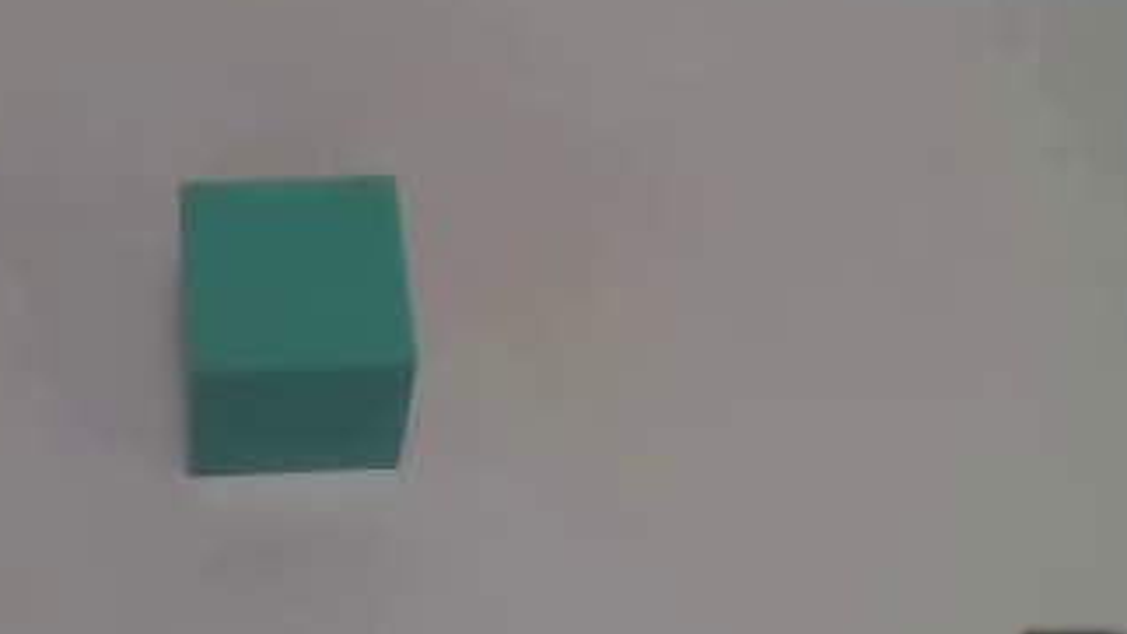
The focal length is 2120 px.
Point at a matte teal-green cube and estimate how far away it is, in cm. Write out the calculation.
Position in the image: (295, 264)
Edges: (292, 179), (304, 469)
Span in pixels = √((304 - 292)² + (469 - 179)²) = 290 px
True span ≈ 4.8 cm
Distance from the camera = focal length · true span / span in pixels = 2120 · 4.8 / 290 = 35.1 cm
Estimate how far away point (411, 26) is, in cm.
41.6
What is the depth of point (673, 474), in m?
0.359
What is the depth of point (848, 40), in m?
0.415
